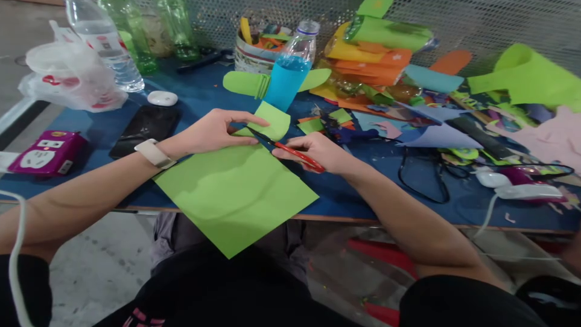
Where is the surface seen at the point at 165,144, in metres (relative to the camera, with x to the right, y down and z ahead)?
(-0.178, -0.034, 0.236)

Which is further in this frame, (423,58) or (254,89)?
(423,58)

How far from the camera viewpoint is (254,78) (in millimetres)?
330

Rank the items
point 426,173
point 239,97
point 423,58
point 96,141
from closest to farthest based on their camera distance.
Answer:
point 96,141 < point 239,97 < point 426,173 < point 423,58

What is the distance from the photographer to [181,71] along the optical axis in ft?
1.336

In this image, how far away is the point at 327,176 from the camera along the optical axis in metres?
0.386

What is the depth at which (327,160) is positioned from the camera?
30.5 cm

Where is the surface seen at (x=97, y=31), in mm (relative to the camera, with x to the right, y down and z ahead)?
(-328, -300, 228)

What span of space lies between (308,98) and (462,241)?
44.2cm

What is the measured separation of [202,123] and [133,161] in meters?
0.118

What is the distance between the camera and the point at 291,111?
46.4cm

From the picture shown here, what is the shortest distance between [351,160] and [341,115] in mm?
232

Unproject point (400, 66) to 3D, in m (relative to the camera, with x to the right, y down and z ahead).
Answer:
(0.251, -0.305, 0.483)

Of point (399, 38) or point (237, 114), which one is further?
point (399, 38)

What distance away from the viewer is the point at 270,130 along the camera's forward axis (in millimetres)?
314

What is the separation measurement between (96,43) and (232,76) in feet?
0.761

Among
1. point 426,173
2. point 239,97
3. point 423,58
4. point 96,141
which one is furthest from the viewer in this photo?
point 423,58

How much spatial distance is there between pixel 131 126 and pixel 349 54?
1.994ft

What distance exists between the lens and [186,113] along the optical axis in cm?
36.2

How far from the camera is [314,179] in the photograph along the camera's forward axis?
0.380 metres

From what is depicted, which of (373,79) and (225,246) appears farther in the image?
(373,79)

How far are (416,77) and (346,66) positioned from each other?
8.10 inches

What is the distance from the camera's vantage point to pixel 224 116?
0.857 feet
